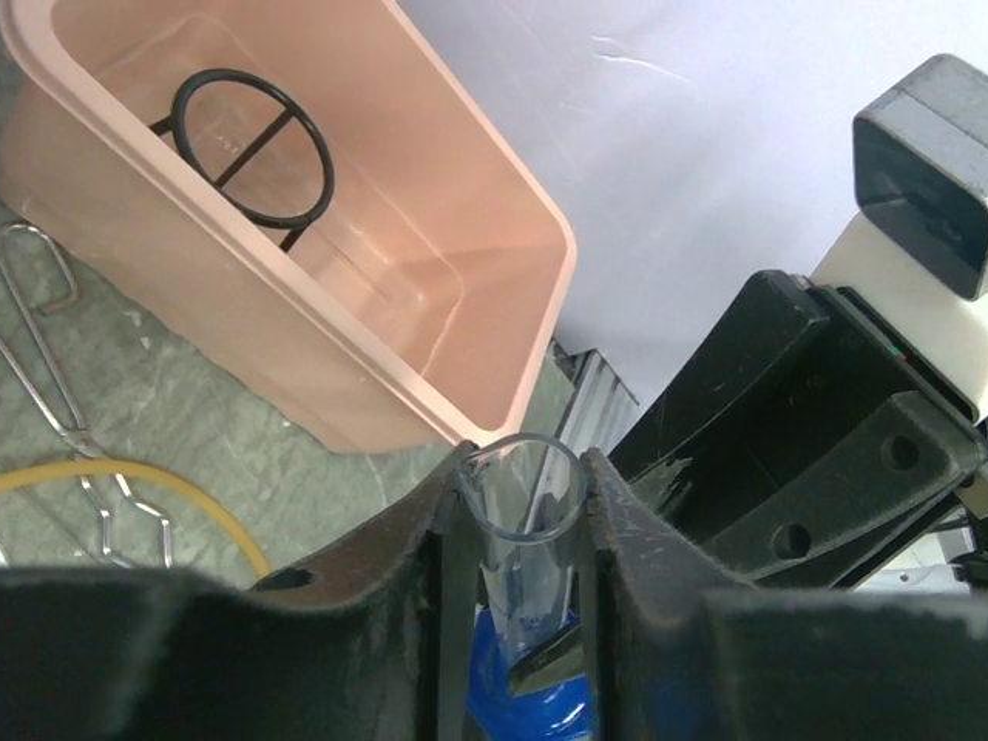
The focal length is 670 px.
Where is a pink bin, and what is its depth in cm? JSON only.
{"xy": [428, 315], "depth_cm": 54.2}
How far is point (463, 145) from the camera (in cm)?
45.6
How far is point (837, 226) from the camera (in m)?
0.571
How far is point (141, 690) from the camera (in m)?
0.033
